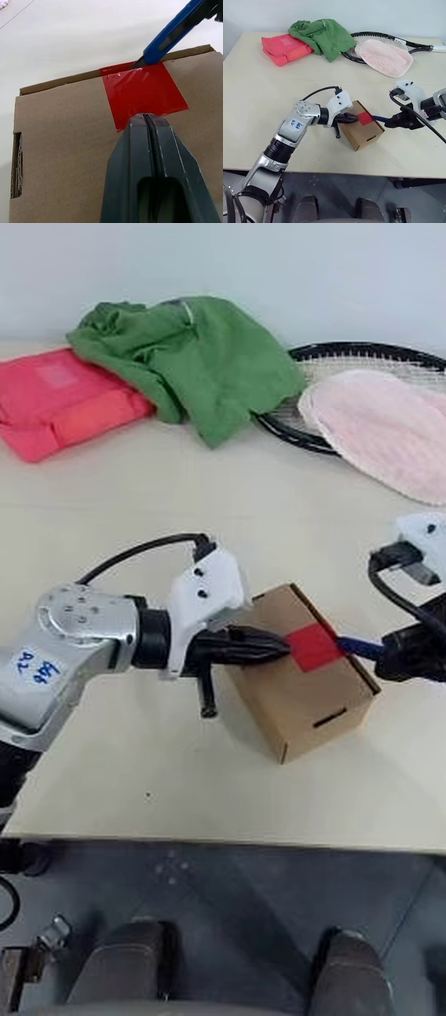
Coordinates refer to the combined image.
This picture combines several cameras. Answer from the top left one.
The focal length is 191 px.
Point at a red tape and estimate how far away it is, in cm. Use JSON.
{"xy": [142, 93], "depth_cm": 13.1}
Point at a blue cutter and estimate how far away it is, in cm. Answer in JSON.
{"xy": [177, 27], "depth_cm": 14.3}
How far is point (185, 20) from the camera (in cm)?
14.1
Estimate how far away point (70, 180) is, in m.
0.094
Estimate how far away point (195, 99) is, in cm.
12.7
